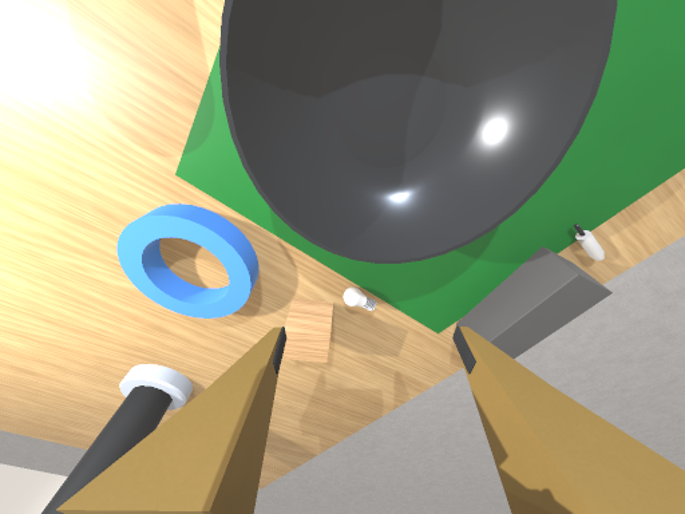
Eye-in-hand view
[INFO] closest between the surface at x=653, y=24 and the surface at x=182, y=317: The surface at x=653, y=24
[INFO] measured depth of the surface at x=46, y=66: 16.1 centimetres
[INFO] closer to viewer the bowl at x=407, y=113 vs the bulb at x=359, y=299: The bowl
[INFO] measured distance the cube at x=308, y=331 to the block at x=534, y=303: 19.8 centimetres
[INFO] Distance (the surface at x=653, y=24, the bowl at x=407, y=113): 14.1 centimetres
